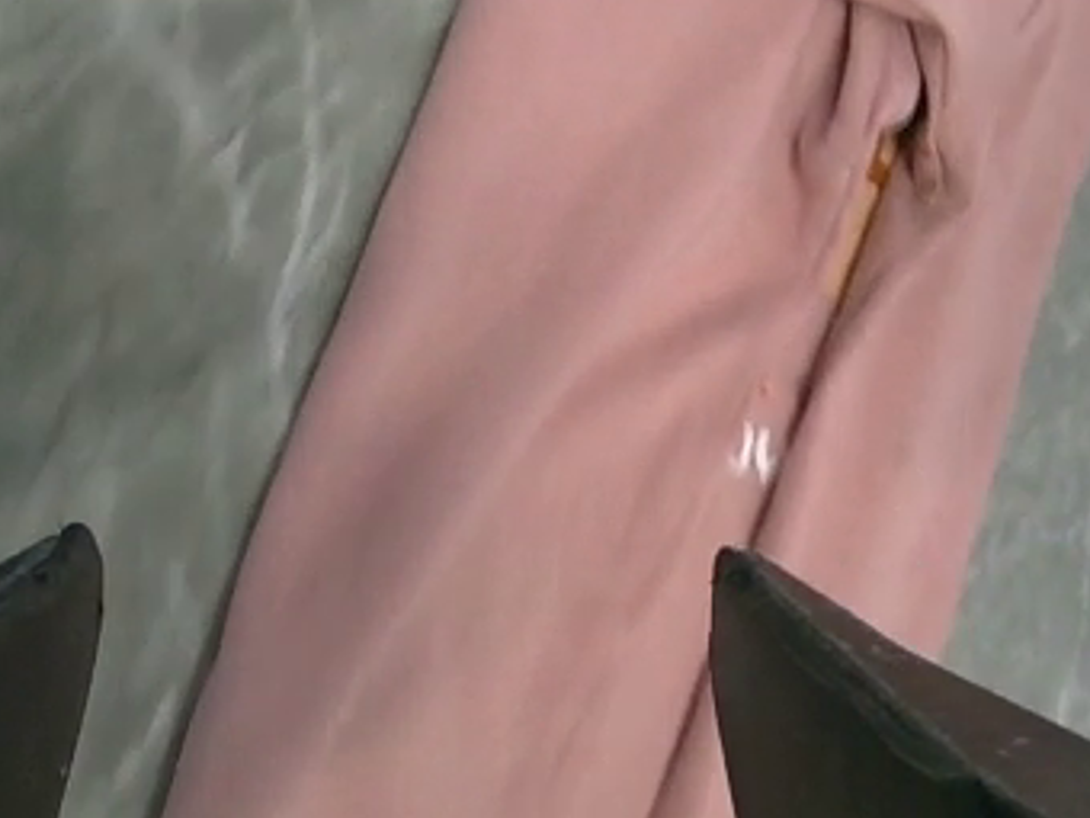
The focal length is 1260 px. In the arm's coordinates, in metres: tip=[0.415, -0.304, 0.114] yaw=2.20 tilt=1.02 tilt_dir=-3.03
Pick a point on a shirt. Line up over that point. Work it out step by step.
Shirt: pixel (617, 450)
Spot straight below the gripper: (113, 502)
Offset right in the picture ≈ 0.121 m
Offset up in the picture ≈ 0.005 m
Picture right, in the arm's axes = (cos(yaw), sin(yaw)) = (cos(2.20), sin(2.20)) = (-0.589, 0.808)
Picture up, in the arm's axes = (-sin(yaw), cos(yaw)) = (-0.808, -0.589)
Move = offset right * picture right + offset up * picture up = 0.121 * (-0.589, 0.808) + 0.005 * (-0.808, -0.589) = (-0.075, 0.095) m
New position = tip + move = (0.415, -0.304) + (-0.075, 0.095) = (0.340, -0.209) m
Length of the move = sqrt((-0.075)^2 + 0.095^2) = 0.121 m
Lined up before the move (within 0.02 m)? 0.121 >= 0.02, so no
